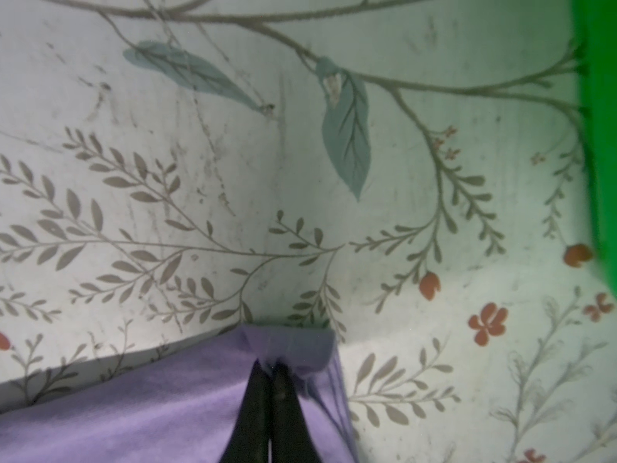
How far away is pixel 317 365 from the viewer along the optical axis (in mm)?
99

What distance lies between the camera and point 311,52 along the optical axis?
7.5cm

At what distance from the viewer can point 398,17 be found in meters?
0.078

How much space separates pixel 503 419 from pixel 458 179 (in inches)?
4.16

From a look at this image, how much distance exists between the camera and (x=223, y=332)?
92 millimetres

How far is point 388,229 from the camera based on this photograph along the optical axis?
9.4cm

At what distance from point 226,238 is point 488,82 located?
94 mm

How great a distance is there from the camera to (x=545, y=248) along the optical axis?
0.357ft

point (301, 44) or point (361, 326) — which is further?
point (361, 326)

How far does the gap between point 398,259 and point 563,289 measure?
0.068 metres

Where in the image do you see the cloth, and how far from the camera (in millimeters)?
[287, 344], 95 millimeters

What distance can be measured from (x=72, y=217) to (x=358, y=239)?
0.306 ft

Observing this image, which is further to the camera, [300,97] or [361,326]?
[361,326]

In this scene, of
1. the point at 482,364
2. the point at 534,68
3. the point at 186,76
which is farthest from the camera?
the point at 482,364

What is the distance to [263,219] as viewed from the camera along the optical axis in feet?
0.278

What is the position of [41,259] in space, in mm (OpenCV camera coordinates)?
(-87, 9, 73)

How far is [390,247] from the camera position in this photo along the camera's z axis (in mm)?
97

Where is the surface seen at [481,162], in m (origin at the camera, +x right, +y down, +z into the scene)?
(0.056, -0.021, 0.095)
